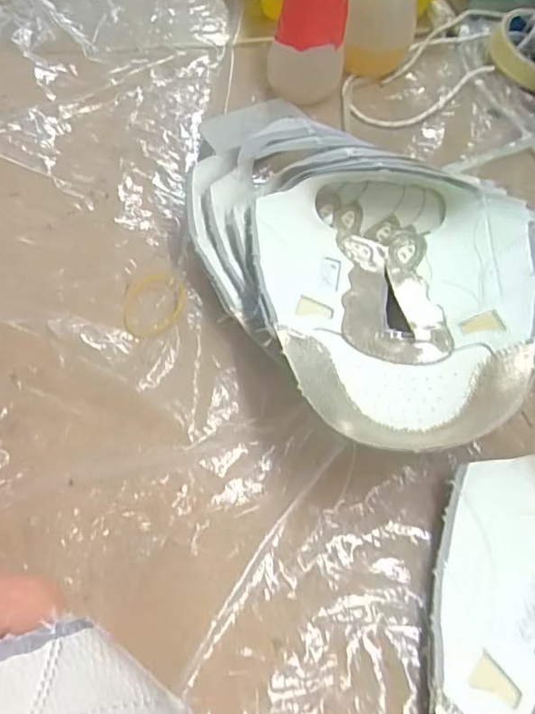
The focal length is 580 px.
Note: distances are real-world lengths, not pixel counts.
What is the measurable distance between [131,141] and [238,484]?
29.2 cm

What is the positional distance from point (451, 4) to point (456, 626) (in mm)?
562

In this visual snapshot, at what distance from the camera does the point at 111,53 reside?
500mm

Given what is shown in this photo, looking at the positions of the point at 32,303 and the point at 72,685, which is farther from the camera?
the point at 32,303

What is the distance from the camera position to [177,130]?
1.507 ft

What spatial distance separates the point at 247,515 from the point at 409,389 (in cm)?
10.7

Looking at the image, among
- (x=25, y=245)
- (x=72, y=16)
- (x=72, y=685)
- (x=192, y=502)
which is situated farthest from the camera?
(x=72, y=16)

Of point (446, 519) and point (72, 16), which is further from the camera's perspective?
point (72, 16)

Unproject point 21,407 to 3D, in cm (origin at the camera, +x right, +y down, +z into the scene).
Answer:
(-14.4, 2.9, 33.1)

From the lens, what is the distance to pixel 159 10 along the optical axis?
0.533 meters

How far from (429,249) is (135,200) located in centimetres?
21.2

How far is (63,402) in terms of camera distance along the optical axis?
0.336 metres

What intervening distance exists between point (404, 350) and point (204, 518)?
0.467ft

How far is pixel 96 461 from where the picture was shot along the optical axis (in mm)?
317

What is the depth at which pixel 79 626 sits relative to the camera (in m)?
0.151

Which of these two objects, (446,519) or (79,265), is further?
(79,265)

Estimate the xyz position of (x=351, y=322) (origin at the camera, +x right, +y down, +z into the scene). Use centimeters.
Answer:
(4.7, -2.1, 33.5)

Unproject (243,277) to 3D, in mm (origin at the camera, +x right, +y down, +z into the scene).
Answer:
(-15, -51, 363)

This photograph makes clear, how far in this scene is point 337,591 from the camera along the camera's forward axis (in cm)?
30.6

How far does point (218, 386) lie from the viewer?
351 mm

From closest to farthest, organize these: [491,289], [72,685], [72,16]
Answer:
[72,685], [491,289], [72,16]

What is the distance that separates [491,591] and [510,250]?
0.626ft

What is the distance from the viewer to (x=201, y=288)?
0.375 m
